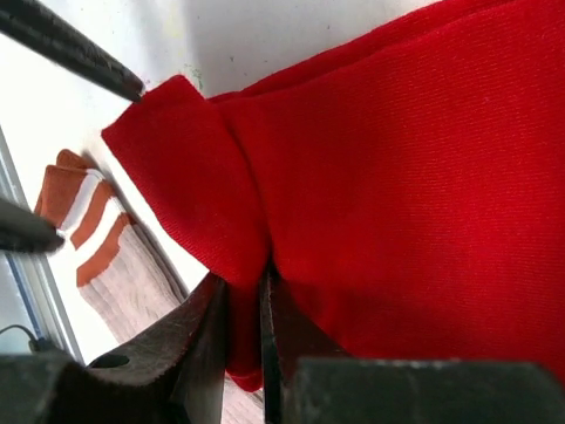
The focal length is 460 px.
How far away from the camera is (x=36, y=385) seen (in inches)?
1.26

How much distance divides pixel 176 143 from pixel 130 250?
0.10 m

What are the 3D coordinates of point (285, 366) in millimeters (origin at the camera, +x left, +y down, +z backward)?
(0, 24, -72)

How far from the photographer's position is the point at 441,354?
0.377ft

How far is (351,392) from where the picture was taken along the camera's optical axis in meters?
0.03

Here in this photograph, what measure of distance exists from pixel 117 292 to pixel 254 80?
5.91 inches

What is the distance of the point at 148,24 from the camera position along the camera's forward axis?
161 millimetres

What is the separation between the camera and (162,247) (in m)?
0.20

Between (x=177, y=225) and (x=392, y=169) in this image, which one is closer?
(x=392, y=169)

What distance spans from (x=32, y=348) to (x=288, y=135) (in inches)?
14.98

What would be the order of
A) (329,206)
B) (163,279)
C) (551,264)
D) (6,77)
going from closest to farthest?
(551,264)
(329,206)
(163,279)
(6,77)

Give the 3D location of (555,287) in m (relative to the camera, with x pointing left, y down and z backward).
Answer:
(-0.054, 0.015, -0.093)

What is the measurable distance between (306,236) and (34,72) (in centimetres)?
19.2

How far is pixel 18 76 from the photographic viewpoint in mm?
252

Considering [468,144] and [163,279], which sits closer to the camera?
[468,144]

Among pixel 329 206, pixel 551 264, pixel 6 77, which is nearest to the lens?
pixel 551 264

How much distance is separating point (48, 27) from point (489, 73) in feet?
0.27

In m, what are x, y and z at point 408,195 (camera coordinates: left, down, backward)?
(-0.029, -0.004, -0.106)

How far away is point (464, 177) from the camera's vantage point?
9.7 centimetres

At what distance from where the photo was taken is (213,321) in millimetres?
101

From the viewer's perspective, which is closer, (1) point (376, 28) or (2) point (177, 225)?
(1) point (376, 28)

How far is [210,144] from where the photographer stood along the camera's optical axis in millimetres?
128

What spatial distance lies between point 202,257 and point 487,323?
75mm
